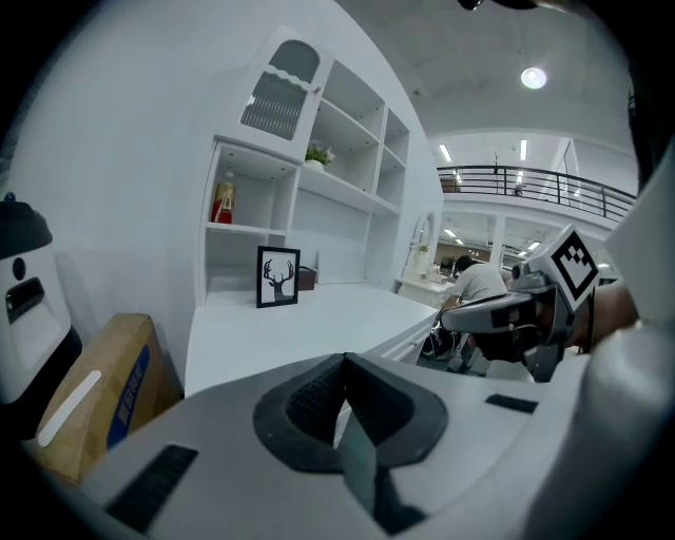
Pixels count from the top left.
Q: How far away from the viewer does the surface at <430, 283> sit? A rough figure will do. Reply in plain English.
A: The picture puts the surface at <430, 283> at a depth of 1.65 m.
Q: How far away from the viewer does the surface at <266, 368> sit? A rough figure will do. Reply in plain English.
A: The picture puts the surface at <266, 368> at a depth of 0.26 m.
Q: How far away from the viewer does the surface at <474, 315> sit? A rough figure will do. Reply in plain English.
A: The picture puts the surface at <474, 315> at a depth of 0.13 m.
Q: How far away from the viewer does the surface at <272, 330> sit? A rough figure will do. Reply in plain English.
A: The picture puts the surface at <272, 330> at a depth of 0.38 m.
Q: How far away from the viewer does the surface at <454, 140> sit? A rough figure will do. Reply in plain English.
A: The picture puts the surface at <454, 140> at a depth of 2.93 m.
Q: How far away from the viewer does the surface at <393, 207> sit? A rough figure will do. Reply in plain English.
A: The picture puts the surface at <393, 207> at a depth of 0.90 m.
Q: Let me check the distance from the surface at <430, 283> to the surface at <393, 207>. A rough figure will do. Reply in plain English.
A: As the crow flies, the surface at <430, 283> to the surface at <393, 207> is 1.15 m.
